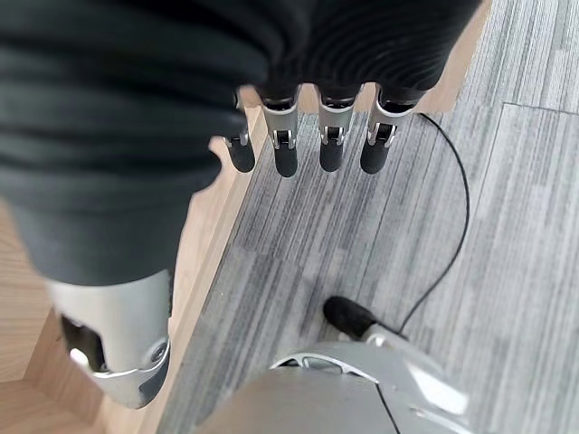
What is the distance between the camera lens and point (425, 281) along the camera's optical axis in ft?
1.90

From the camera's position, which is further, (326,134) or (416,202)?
(416,202)

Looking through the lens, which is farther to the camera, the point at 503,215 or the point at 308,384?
the point at 503,215

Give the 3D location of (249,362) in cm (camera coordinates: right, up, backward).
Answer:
(-5.8, -29.0, -62.6)

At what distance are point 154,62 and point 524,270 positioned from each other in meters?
0.71

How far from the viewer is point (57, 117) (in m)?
0.04

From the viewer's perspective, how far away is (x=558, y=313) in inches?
20.27

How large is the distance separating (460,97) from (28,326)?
3.643ft

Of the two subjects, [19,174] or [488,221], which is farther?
[488,221]

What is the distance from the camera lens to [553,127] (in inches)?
23.34

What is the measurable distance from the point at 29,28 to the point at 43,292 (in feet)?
2.63

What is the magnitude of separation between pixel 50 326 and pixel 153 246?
818 mm

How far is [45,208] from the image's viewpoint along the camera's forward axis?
0.166 feet

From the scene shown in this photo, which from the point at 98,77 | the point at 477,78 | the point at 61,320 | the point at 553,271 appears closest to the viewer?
the point at 98,77

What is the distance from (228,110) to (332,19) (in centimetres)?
2.9

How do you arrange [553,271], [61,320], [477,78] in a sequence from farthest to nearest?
1. [477,78]
2. [553,271]
3. [61,320]

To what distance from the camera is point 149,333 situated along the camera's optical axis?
82 millimetres

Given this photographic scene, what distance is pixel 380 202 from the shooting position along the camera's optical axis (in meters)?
0.64

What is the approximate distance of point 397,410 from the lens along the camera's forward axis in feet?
0.49

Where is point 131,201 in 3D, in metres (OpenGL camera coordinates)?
(-0.028, 0.006, -0.055)

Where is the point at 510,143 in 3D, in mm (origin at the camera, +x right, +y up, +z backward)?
(505, 188, -606)

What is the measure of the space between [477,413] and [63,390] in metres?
0.85

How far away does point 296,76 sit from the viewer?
3.16 inches
